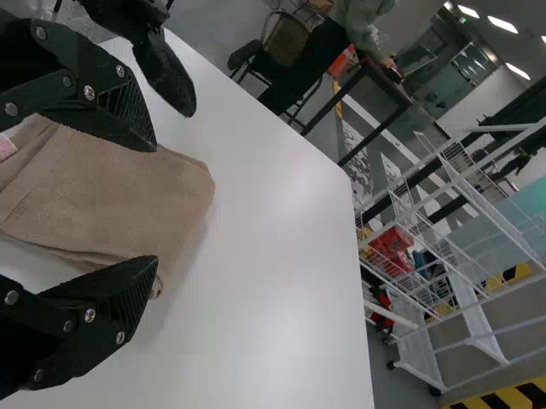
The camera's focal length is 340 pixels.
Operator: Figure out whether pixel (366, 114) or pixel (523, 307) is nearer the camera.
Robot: pixel (523, 307)
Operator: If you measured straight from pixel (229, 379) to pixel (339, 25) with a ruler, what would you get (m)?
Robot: roughly 1.97 meters
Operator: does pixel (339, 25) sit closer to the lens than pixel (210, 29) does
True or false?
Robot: true
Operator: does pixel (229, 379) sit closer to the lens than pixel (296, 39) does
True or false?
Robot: true
